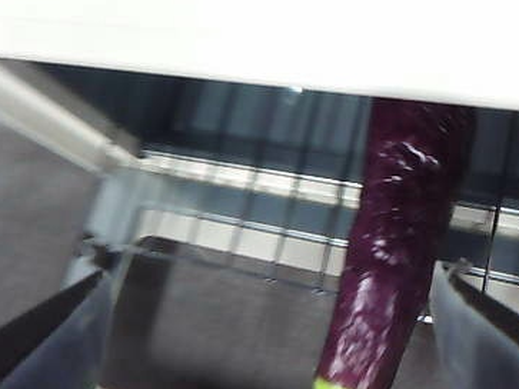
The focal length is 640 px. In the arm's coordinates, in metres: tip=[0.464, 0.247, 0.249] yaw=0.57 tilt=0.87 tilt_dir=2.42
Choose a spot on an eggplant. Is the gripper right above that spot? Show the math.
Eggplant: pixel (419, 142)
Where the gripper would land: (378, 375)
Error right in the image ≈ 0.025 m
Error up in the image ≈ 0.084 m
Image right, in the arm's axes = (cos(yaw), sin(yaw)) = (cos(0.57), sin(0.57)) = (0.842, 0.540)
Image up, in the arm's axes = (-sin(yaw), cos(yaw)) = (-0.540, 0.842)
Move = error right × image right + error up × image up = 0.025 × (0.842, 0.540) + 0.084 × (-0.540, 0.842) = (-0.024, 0.084) m
Target = tip + move = (0.464, 0.247) + (-0.024, 0.084) = (0.440, 0.331) m
Length of the move = √((-0.024)² + 0.084²) = 0.087 m
Lined up (within 0.02 m)? 0.087 ≥ 0.02, so no
